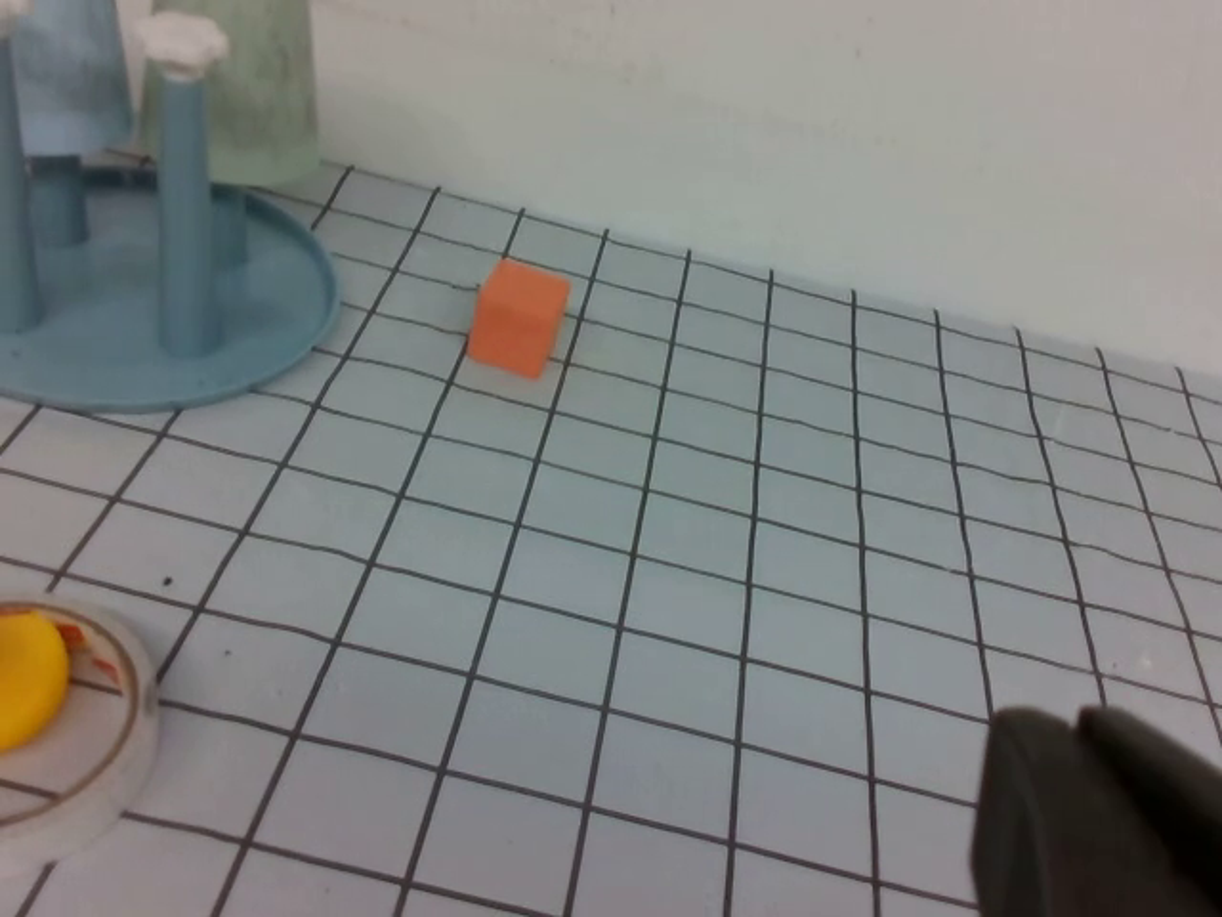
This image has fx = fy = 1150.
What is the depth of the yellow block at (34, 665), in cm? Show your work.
Real size ≈ 3.7 cm
Edge pixels: (34, 612), (34, 736)
Apparent size = 736 - 612 = 124 px
Distance = focal length * real size / apparent size = 1150 * 3.7 / 124 = 34.3 cm
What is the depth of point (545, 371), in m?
0.54
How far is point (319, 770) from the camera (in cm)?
35.3
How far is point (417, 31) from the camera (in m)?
0.59
